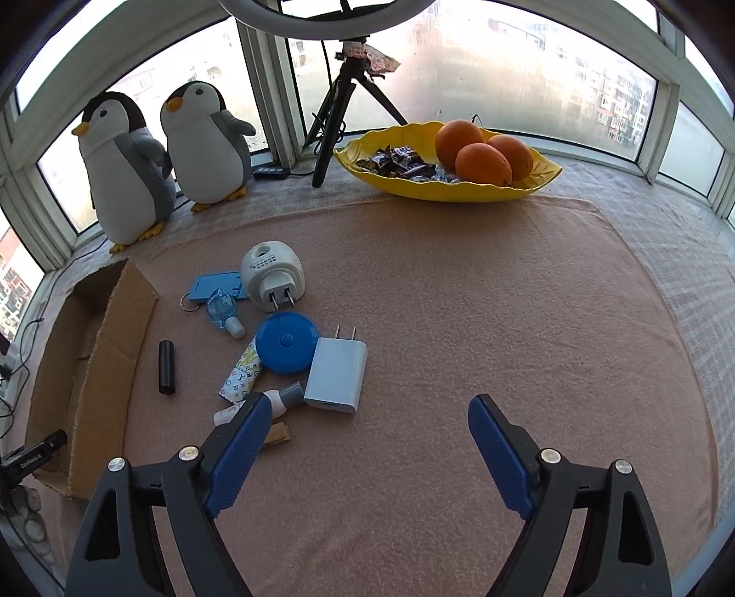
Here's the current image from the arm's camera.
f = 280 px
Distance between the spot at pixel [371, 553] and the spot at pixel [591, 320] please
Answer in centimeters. 26.2 centimeters.
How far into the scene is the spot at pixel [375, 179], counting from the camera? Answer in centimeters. 27.2 centimeters.
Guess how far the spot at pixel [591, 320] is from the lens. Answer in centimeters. 20.4 centimeters.
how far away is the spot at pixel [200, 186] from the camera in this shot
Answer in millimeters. 340 millimeters.
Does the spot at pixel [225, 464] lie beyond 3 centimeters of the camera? Yes.
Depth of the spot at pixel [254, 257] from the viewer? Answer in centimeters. 21.5 centimeters.
